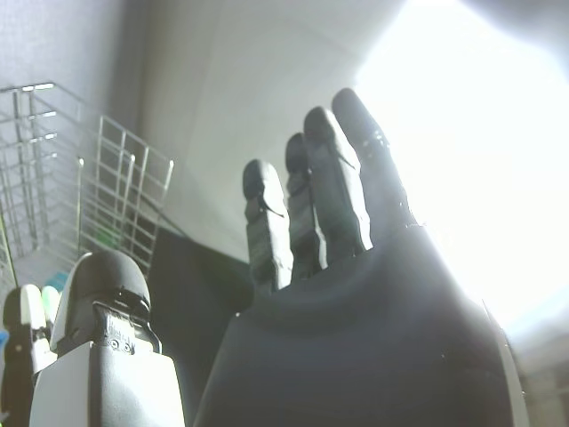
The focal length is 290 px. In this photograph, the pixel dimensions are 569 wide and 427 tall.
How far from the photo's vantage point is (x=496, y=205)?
0.403 metres

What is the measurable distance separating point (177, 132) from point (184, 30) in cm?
13.7

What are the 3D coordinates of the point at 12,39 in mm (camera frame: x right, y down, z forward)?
(-245, -154, 234)

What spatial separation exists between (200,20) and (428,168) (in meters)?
0.350

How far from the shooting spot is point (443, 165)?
1.267 ft

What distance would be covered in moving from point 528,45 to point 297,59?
0.253m

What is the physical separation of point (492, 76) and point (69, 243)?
23.48 inches

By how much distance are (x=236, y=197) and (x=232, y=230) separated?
0.073 meters

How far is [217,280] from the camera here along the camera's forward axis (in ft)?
1.962

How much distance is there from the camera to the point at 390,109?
36.4cm

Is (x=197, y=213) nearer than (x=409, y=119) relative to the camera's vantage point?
No

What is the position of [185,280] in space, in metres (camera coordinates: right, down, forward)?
(-0.247, 0.127, 0.616)

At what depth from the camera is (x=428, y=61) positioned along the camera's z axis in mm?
327

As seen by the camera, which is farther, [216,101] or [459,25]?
[216,101]

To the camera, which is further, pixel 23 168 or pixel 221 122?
pixel 221 122

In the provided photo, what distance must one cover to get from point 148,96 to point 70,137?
0.123 m

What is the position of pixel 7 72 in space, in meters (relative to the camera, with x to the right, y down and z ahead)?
(-0.257, -0.131, 0.243)

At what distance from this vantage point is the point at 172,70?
1.279 ft

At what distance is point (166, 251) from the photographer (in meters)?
0.581

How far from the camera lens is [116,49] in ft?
1.097

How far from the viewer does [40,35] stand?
25.3 cm
